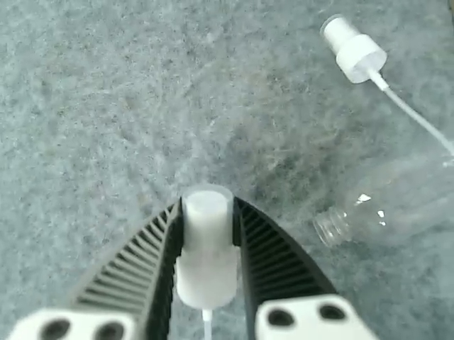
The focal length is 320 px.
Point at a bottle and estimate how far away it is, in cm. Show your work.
Pixel: (404, 197)
Edges: (372, 170), (407, 238)
Size in pixels = √((407 − 372)² + (238 − 170)²) = 76 px
Physical size ≈ 4.0 cm
Depth = focal length × physical size ÷ size in pixels = 320 × 4.0 ÷ 76 = 16.8 cm
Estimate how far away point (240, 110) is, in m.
0.193
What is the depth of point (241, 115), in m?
0.192
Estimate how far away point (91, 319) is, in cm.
7.2
